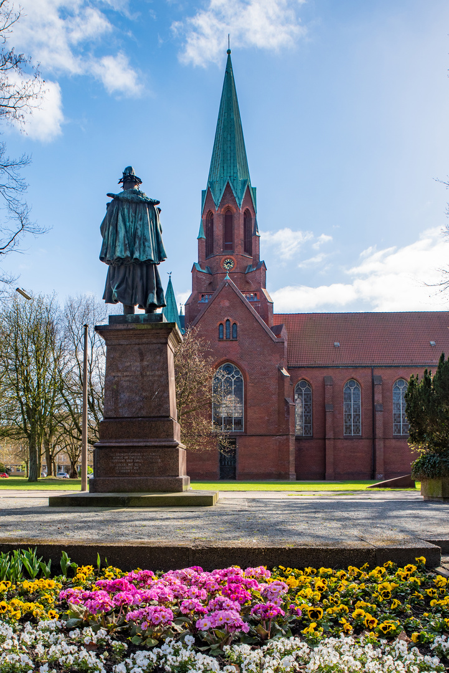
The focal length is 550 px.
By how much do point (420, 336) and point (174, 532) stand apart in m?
43.9

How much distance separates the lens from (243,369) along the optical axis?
130ft

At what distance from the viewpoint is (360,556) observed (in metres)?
4.58

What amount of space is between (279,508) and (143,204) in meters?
6.00

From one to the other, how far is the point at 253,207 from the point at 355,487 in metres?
29.2

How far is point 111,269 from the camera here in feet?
34.1

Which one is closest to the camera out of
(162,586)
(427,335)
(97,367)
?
(162,586)

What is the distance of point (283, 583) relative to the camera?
3637 millimetres

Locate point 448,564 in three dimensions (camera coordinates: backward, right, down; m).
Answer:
(-4.79, 1.95, 1.98)

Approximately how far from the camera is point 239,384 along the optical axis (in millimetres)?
39750

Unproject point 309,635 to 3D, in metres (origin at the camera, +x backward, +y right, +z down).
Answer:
(-3.17, 0.49, 1.72)

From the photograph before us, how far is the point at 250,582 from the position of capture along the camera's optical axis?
3.69 metres

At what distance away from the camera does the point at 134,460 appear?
8734mm

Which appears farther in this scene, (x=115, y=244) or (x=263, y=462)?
(x=263, y=462)

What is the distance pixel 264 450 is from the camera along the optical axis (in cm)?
3806

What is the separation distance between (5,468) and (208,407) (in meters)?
37.4

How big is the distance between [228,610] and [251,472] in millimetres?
35588

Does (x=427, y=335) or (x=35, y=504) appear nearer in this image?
(x=35, y=504)

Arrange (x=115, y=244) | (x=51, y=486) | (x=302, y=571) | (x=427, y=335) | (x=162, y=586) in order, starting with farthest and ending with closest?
(x=427, y=335) > (x=51, y=486) > (x=115, y=244) > (x=302, y=571) > (x=162, y=586)

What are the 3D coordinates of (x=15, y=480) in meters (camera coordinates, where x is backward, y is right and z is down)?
(-36.69, -13.87, 9.59)

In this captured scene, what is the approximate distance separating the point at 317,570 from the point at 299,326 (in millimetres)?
43809

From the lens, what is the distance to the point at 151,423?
9.02m

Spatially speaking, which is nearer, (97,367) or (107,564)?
(107,564)
